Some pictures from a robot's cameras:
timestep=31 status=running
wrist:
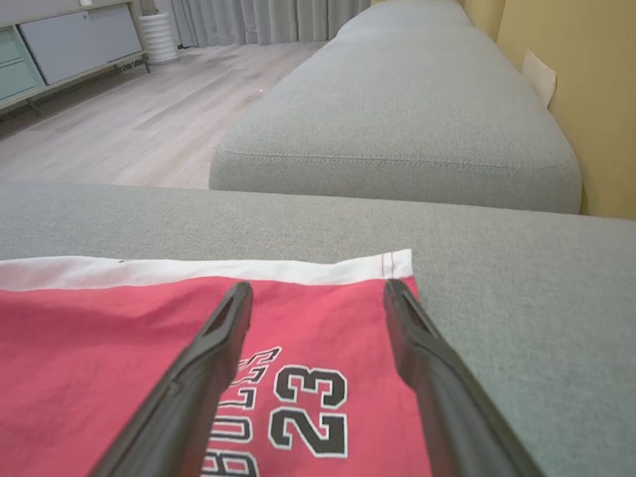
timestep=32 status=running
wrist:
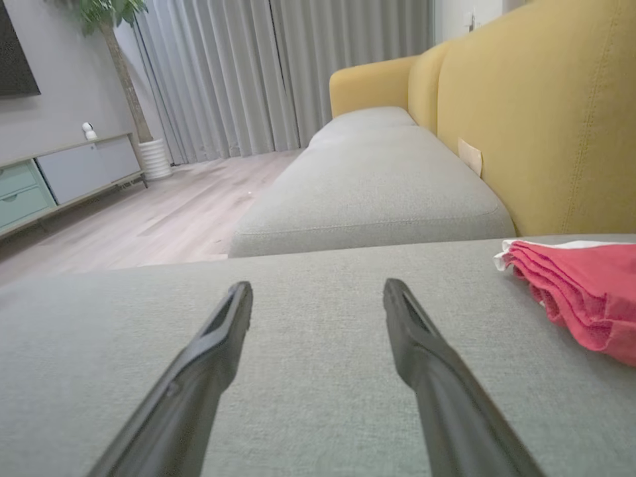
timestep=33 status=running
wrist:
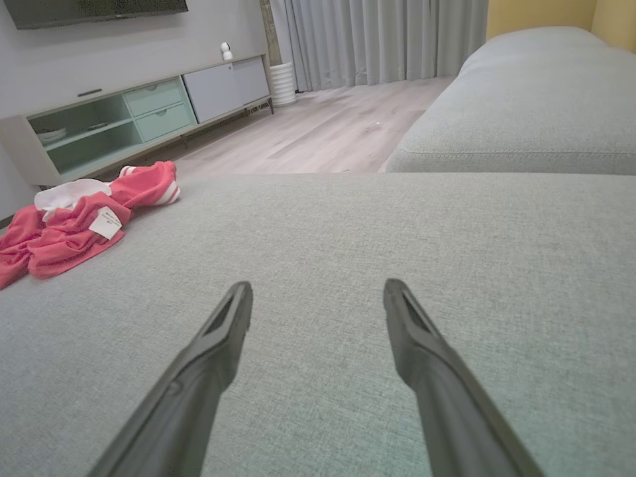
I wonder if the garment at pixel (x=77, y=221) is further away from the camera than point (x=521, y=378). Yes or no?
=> yes
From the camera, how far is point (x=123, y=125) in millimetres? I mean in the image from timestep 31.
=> 1744
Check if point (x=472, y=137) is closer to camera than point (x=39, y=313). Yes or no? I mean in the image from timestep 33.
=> no
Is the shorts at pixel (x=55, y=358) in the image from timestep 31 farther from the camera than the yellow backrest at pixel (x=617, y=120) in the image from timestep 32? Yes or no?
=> no
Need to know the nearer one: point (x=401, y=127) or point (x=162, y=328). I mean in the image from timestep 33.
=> point (x=162, y=328)
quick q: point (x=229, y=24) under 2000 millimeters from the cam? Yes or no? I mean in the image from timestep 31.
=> no
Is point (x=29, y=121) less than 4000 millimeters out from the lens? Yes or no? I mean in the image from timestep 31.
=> yes
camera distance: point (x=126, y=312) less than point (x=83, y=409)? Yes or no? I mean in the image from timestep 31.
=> no
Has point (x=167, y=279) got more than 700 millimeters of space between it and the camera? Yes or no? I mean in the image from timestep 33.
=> no
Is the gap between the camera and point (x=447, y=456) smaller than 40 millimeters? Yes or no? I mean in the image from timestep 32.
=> no
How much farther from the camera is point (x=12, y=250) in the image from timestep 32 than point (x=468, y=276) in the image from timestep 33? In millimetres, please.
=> 1759
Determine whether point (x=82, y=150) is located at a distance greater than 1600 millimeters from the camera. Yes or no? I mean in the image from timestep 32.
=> yes
